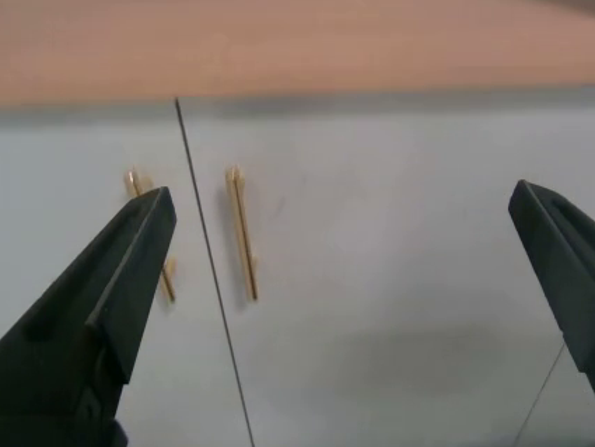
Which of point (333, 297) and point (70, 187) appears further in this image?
point (333, 297)

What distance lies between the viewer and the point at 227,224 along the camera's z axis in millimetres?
404

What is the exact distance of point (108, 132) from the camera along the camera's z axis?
0.344m

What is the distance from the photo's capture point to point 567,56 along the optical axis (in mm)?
324

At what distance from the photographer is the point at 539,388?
1.960ft

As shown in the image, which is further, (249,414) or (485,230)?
(249,414)

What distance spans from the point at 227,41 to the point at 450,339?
399 mm

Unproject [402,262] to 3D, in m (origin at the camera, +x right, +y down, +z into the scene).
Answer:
(0.103, 0.038, 0.437)

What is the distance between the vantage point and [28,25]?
0.460 meters

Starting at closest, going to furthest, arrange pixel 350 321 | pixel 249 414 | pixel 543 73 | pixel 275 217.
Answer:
pixel 543 73 → pixel 275 217 → pixel 350 321 → pixel 249 414

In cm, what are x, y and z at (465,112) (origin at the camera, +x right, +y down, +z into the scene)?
(12.5, -8.2, 32.9)

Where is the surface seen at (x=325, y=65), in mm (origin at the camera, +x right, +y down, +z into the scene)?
(21, -114, 324)

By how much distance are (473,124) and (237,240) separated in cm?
22.4

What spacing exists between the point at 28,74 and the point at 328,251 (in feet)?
0.917

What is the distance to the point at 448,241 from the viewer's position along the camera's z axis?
41.9 cm

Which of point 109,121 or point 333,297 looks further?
point 333,297

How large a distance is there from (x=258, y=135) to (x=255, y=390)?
37.8 cm

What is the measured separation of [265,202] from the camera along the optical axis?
0.388 meters

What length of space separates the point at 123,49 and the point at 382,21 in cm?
23.6

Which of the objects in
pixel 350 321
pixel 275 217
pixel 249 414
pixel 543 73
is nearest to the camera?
pixel 543 73

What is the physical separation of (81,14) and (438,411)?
0.671 metres

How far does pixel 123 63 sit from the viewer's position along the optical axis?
1.133ft

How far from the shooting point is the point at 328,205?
1.279ft
